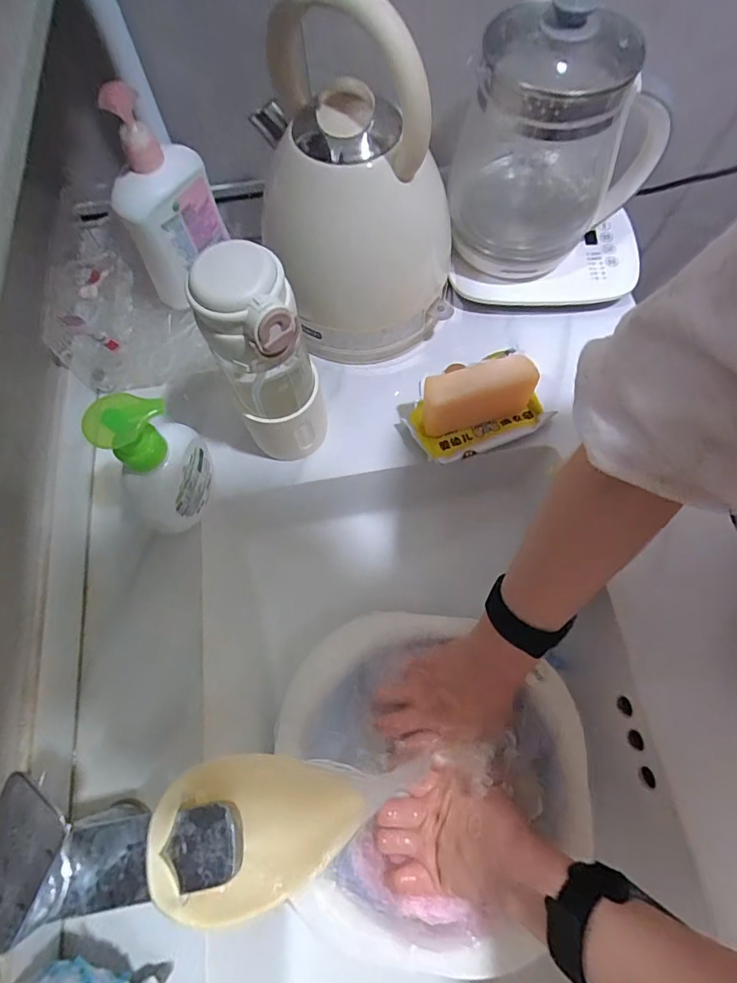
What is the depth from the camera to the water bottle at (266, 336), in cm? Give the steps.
Opposite edges: (220, 242), (301, 459)
Physical size across the view ≈ 18.5 cm
Size in pixels = √((301 − 220)² + (459 − 242)²) = 232 px
Focal length ≈ 500 px
Depth = focal length × physical size / size in pixels = 500 × 18.5 / 232 = 39.9 cm
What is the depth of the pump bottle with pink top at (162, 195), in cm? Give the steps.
Opposite edges: (108, 82), (181, 310)
Physical size across the view ≈ 22.2 cm
Size in pixels = √((181 − 108)² + (310 − 82)²) = 239 px
Depth = focal length × physical size / size in pixels = 500 × 22.2 / 239 = 46.4 cm
